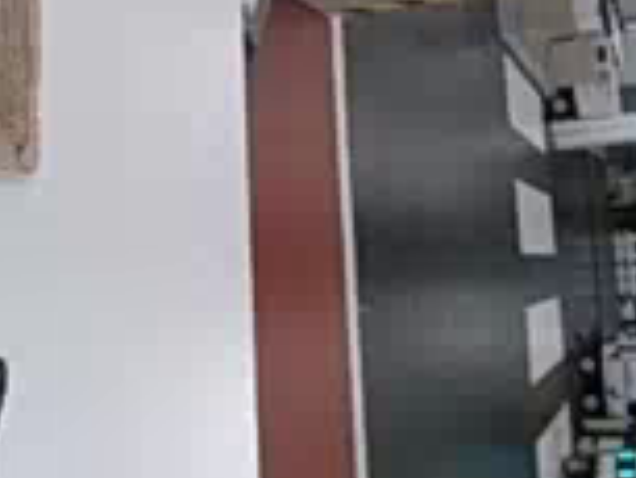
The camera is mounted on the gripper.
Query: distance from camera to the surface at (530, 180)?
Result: 725.9 centimetres
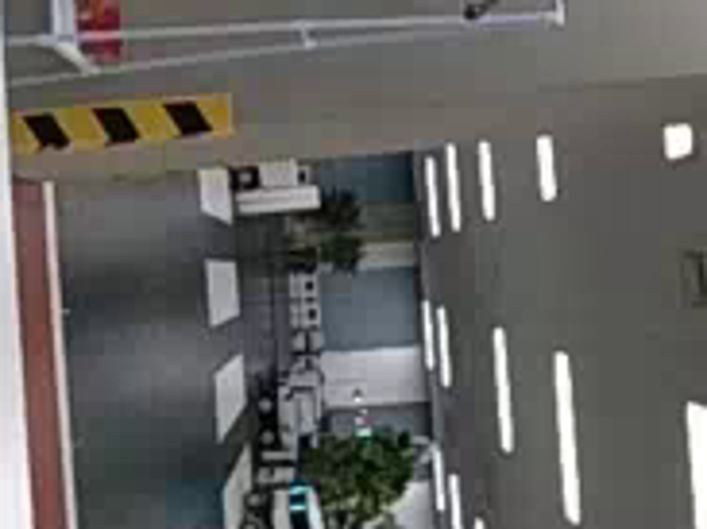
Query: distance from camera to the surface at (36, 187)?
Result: 289.2 centimetres
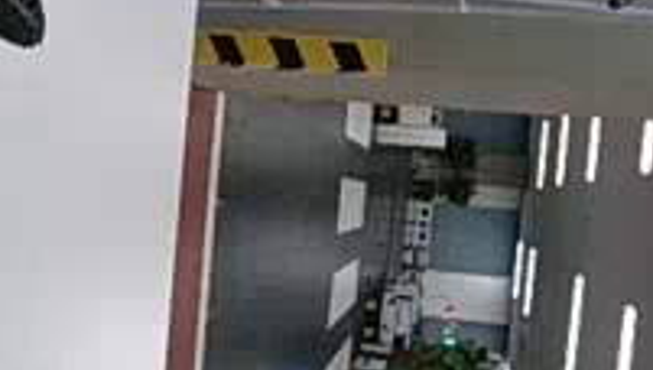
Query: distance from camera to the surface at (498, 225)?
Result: 1349.5 centimetres
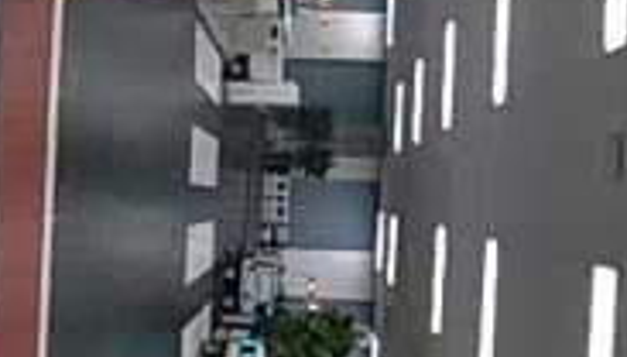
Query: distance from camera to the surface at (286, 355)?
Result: 915.1 centimetres
